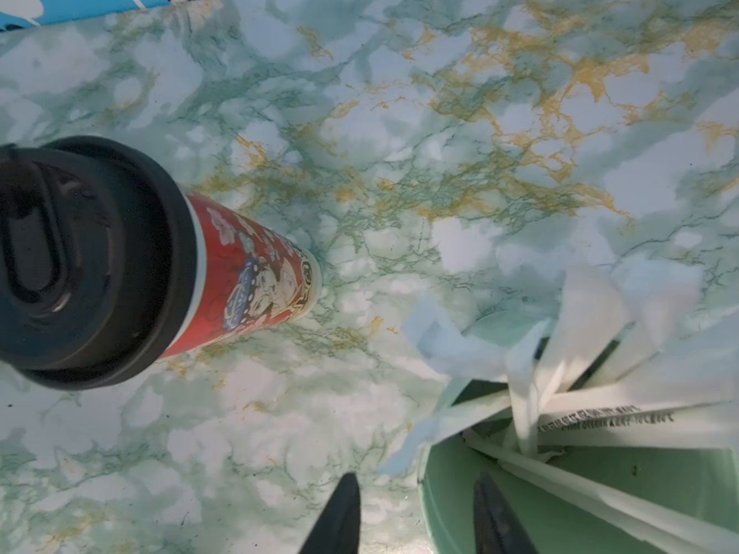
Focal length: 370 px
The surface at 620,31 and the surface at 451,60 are 13 cm apart.
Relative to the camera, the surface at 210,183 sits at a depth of 33 cm.
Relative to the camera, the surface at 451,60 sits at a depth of 29 cm.
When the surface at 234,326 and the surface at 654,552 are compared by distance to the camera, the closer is the surface at 654,552.
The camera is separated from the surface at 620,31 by 26 cm.
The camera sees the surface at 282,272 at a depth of 23 cm.
